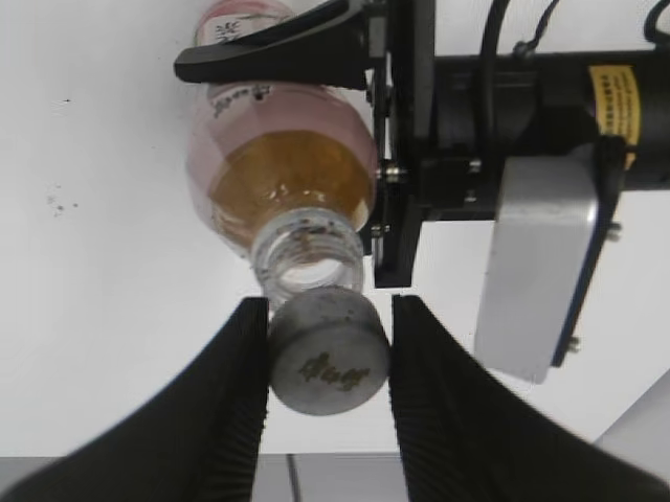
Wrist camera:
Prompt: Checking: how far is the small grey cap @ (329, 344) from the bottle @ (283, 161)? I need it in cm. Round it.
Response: ~6cm

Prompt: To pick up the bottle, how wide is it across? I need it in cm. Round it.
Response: ~6cm

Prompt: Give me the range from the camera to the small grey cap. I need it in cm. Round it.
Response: ~11cm

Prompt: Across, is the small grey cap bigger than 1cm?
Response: yes

